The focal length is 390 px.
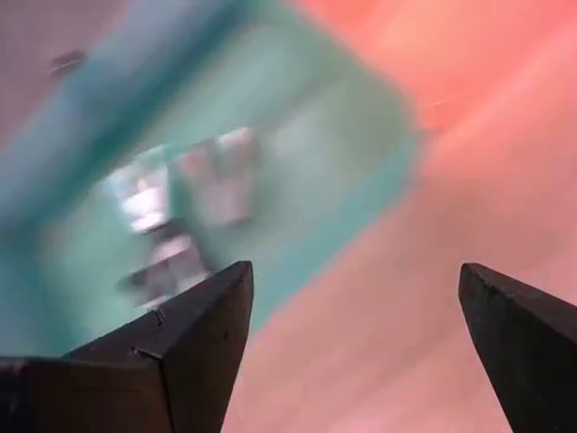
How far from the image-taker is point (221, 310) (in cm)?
8.3

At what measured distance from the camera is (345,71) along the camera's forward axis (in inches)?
9.76

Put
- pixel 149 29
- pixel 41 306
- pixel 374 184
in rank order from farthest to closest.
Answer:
1. pixel 41 306
2. pixel 149 29
3. pixel 374 184

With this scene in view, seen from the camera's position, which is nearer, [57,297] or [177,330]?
[177,330]

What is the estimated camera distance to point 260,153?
0.263 meters

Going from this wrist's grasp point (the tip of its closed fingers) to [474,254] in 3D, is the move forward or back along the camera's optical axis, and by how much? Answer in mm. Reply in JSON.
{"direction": "forward", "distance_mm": 86}

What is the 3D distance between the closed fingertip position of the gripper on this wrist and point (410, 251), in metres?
0.110

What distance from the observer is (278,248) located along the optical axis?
0.796ft

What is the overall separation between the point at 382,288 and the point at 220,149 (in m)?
0.146

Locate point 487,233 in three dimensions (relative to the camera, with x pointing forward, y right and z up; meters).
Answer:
(0.193, 0.103, -0.009)

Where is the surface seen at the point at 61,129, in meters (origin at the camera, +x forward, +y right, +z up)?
(0.265, -0.146, 0.056)

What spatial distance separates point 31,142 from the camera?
261 mm

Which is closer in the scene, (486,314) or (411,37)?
(486,314)

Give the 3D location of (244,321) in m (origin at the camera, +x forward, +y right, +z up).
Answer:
(0.100, -0.011, -0.027)

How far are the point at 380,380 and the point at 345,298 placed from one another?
0.152 ft

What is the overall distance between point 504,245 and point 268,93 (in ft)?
0.583

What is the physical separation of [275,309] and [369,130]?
0.399 feet

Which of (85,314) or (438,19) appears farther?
(85,314)

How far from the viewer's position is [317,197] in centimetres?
23.9

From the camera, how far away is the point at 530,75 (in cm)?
20.0

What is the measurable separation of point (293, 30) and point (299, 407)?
24.1 centimetres

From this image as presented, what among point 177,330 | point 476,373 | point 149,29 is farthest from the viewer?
point 149,29

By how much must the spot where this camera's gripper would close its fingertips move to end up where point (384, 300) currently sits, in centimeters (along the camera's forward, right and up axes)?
(10.0, 3.3, -2.5)

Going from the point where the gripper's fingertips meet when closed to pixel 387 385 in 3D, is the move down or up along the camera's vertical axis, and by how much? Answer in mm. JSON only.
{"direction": "down", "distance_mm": 68}

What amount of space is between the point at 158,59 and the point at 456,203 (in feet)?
0.704

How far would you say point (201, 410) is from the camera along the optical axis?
0.076 m

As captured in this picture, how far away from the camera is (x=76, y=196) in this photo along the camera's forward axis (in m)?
0.312
